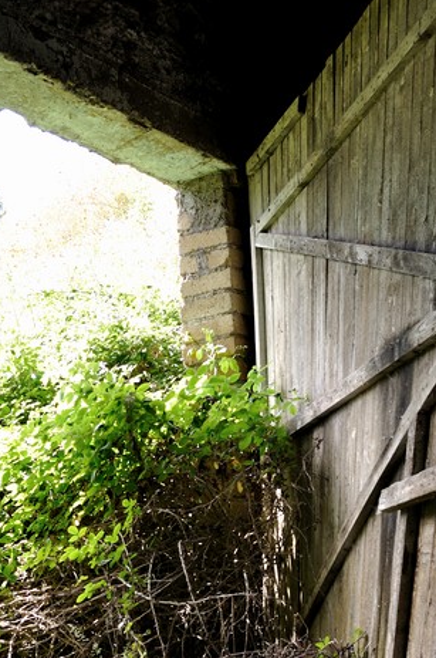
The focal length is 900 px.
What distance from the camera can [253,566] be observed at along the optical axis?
457cm

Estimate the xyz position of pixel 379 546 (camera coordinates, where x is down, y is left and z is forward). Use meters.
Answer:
(0.97, -0.72, 3.90)

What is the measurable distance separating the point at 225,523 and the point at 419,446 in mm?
1380

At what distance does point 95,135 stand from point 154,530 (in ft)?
7.82

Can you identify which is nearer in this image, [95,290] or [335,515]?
[335,515]

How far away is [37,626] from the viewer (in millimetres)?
4508

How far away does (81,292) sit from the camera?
22.8 ft

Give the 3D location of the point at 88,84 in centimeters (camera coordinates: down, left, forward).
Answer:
(-132, 71, 511)

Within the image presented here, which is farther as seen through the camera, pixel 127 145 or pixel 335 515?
pixel 127 145

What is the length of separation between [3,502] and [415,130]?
2.77m

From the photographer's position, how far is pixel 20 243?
1402cm

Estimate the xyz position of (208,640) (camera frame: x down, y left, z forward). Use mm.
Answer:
(1511, 49, 4212)

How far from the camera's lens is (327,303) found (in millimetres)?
4621

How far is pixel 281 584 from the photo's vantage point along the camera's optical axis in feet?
15.2

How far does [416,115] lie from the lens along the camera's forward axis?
3.95 m

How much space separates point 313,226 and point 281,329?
0.63 metres

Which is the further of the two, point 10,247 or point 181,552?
point 10,247

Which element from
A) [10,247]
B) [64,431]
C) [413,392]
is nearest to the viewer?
[413,392]

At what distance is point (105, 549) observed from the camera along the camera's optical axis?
442 cm

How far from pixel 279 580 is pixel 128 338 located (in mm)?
1949

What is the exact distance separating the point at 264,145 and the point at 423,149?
1.80 meters

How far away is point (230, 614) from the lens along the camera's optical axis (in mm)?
4370

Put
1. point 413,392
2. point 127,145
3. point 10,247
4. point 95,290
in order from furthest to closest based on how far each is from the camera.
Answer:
1. point 10,247
2. point 95,290
3. point 127,145
4. point 413,392
